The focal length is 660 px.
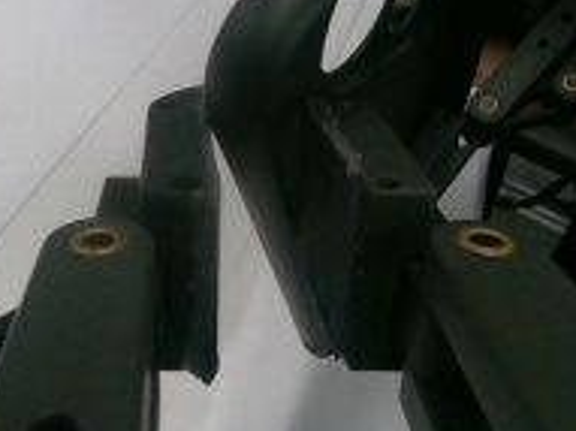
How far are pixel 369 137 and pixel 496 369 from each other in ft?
0.139

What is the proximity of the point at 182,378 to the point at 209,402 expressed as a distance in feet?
0.045

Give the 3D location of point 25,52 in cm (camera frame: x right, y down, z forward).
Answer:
(-13.5, -8.4, 32.2)

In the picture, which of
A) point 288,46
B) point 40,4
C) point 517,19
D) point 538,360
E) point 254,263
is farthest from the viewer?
point 40,4

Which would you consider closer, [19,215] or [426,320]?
[426,320]

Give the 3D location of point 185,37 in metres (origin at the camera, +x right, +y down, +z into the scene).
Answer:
(-0.060, -0.103, 0.374)

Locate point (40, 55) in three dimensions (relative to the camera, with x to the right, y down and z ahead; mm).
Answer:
(-128, -83, 325)

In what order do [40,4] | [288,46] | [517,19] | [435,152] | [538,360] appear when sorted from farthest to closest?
[40,4]
[517,19]
[435,152]
[288,46]
[538,360]

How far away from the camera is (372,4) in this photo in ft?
1.529

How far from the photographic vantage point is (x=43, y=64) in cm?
32.2

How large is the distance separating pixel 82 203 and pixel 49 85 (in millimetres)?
74

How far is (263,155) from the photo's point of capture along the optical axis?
10.2cm

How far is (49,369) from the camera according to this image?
6.0 centimetres

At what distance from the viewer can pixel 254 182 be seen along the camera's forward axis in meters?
0.106

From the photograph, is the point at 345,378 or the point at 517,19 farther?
the point at 345,378

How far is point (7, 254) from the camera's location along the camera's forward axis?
0.826 ft

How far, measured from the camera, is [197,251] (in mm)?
90

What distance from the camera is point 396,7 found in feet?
0.524

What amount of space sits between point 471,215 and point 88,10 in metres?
0.241

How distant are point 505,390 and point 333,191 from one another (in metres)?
0.041

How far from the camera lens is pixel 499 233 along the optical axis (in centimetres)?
8.5

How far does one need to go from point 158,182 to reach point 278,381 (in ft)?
0.623

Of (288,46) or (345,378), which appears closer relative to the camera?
(288,46)
